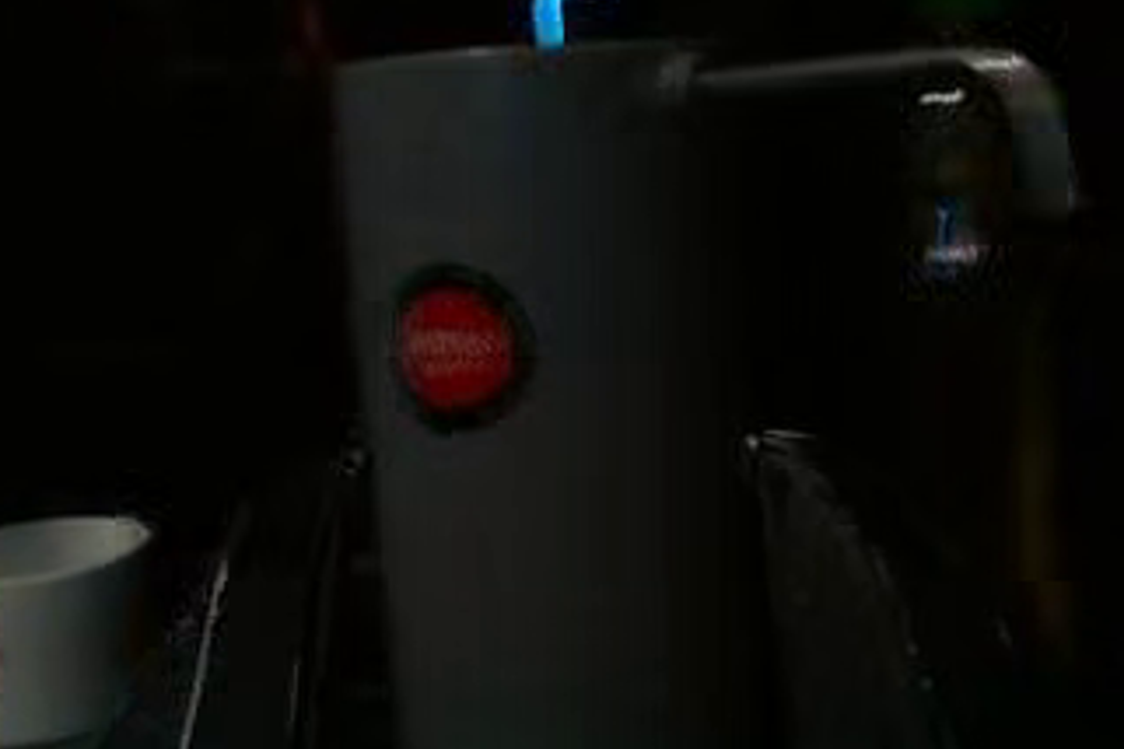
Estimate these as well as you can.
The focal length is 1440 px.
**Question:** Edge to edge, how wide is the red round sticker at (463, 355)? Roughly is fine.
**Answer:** 4 centimetres

